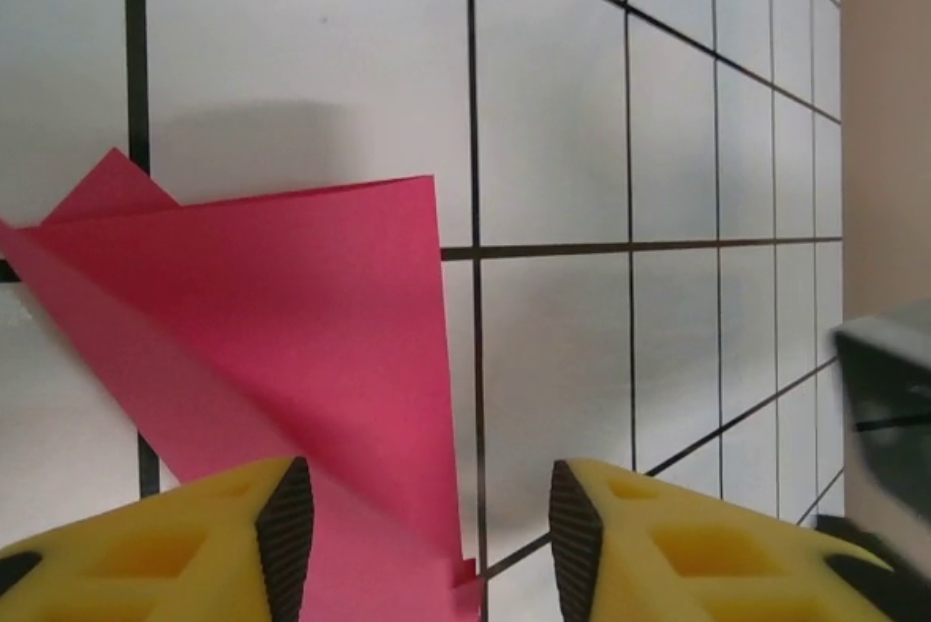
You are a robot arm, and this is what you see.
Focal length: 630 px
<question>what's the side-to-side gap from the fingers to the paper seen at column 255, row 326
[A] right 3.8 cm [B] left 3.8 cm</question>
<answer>[B]</answer>
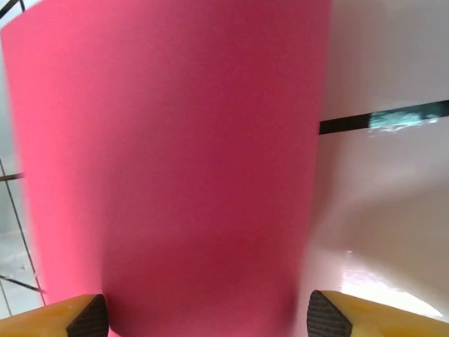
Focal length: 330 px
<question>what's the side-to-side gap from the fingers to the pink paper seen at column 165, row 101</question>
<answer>Left 1.1 cm.</answer>
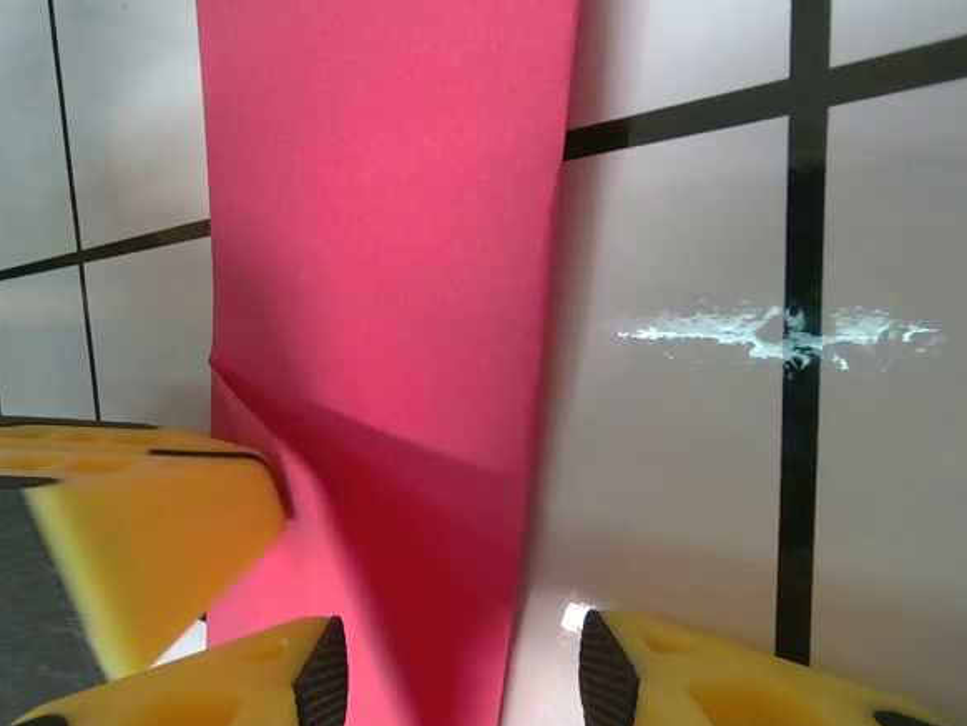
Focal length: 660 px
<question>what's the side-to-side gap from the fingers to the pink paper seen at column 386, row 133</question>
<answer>Left 1.3 cm.</answer>
